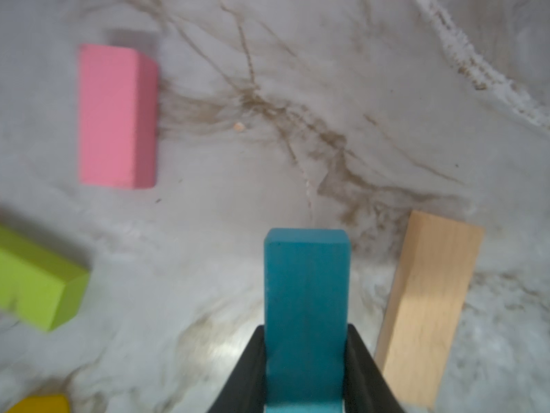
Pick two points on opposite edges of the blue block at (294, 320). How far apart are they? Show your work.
True size: about 2.8 cm
Opposite edges: (265, 320), (346, 320)
Apparent size = 346 - 265 = 81 px
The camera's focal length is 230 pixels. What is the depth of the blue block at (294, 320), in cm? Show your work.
Depth = focal length * true size / apparent size = 230 * 2.8 / 81 = 8.0 cm
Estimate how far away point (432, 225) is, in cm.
10.8
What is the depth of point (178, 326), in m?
0.134
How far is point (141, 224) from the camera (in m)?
0.129
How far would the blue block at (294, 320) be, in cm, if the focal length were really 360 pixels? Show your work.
Depth = focal length * true size / apparent size = 360 * 2.8 / 81 = 12.4 cm
